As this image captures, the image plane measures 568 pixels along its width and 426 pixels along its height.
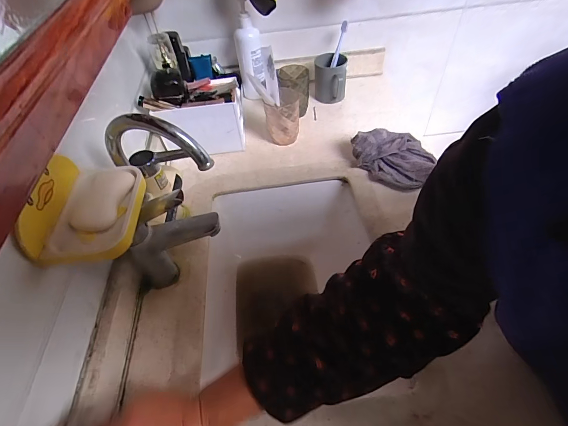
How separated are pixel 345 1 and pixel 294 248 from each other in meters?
0.613

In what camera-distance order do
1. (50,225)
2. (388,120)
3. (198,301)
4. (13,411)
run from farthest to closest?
(388,120)
(198,301)
(50,225)
(13,411)

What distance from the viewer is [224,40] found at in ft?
2.734

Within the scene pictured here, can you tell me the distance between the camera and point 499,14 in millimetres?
804

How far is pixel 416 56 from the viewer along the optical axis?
86.7cm

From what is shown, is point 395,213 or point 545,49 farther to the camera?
point 545,49

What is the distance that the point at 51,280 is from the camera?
362 mm

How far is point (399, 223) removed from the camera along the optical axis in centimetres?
55.4

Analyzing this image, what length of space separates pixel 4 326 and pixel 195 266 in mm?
258

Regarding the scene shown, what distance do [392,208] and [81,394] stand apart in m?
0.532

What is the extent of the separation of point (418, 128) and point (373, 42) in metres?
0.356

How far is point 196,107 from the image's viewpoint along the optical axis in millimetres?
634

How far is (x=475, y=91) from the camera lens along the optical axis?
950 millimetres

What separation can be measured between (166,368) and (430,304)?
0.359 meters

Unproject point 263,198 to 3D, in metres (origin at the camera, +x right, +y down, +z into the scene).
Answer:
(-0.046, -0.033, 0.701)

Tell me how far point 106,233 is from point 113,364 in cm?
17.9

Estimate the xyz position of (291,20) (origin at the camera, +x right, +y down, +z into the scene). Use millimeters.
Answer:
(18, -482, 793)

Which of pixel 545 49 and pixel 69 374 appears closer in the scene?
pixel 69 374

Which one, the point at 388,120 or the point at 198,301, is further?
the point at 388,120

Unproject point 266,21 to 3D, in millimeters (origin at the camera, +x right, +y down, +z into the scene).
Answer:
(-43, -470, 777)

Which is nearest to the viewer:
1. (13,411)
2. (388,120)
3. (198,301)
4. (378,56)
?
(13,411)

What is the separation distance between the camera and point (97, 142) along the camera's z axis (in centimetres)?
63.8

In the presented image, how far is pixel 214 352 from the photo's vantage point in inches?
22.73
